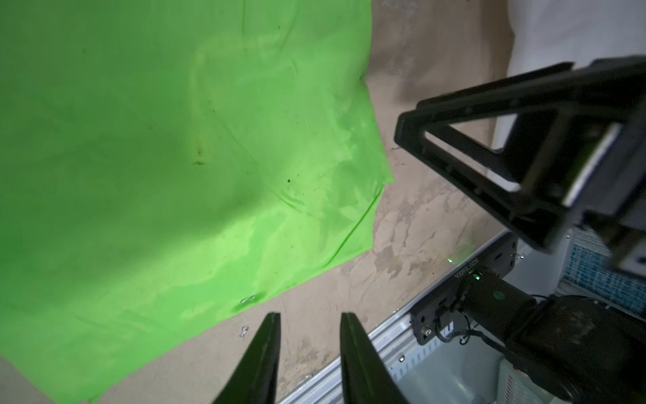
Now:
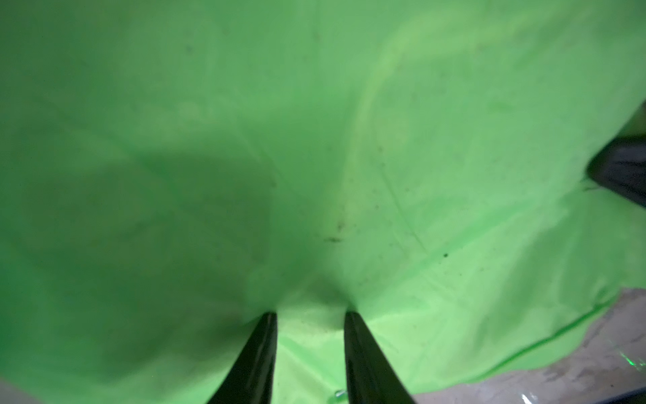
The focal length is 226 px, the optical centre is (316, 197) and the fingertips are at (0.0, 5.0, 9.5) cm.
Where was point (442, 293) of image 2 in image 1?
[296, 208]
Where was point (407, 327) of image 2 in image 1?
[280, 235]
